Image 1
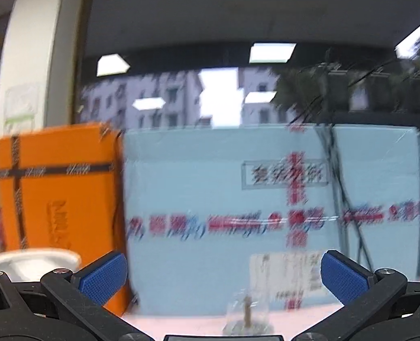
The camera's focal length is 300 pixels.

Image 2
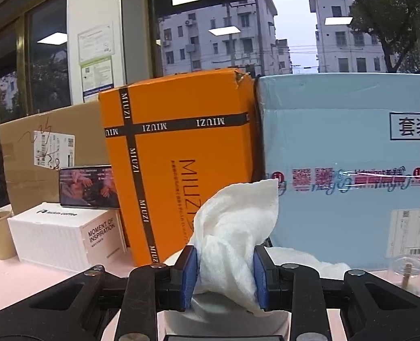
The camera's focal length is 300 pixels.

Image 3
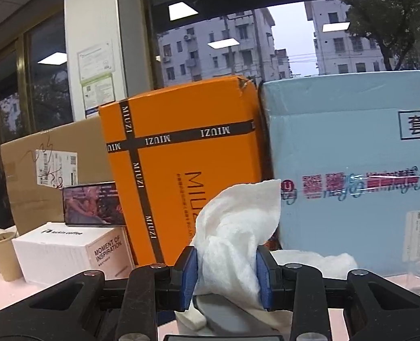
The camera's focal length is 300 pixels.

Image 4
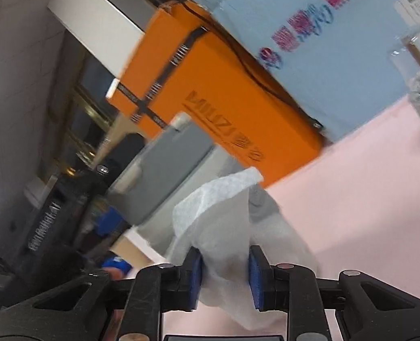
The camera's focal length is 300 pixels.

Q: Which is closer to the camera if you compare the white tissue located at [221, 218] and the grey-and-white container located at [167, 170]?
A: The white tissue.
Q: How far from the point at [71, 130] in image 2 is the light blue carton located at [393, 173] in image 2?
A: 21.7 inches.
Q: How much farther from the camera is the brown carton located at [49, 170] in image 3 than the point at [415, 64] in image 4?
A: 15.2 inches.
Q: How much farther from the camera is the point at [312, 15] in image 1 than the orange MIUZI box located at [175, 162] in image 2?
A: 95.9 inches.
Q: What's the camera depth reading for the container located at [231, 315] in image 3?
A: 4.8 inches.
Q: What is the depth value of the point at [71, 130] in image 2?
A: 21.2 inches.
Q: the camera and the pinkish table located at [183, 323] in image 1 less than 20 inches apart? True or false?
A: True.
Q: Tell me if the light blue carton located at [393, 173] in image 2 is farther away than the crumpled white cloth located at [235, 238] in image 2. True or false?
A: True.
